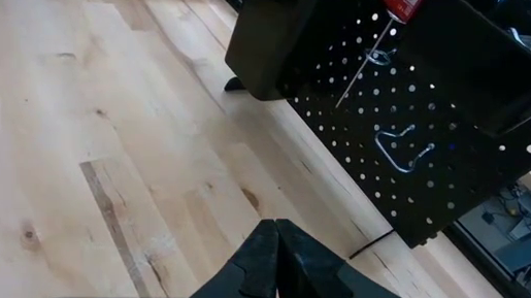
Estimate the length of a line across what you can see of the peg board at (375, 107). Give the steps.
Physical size: about 22.1 cm
Edge pixels: (289, 58), (507, 183)
Size in pixels = sqrt((507 - 289)^2 + (183 - 58)^2) = 251 px
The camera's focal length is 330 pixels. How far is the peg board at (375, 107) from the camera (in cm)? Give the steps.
Distance = focal length * physical size / size in pixels = 330 * 22.1 / 251 = 29.1 cm
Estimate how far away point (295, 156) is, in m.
0.402
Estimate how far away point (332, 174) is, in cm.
40.7
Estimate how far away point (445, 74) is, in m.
0.184
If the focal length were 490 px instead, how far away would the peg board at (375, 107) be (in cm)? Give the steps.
Distance = focal length * physical size / size in pixels = 490 * 22.1 / 251 = 43.1 cm
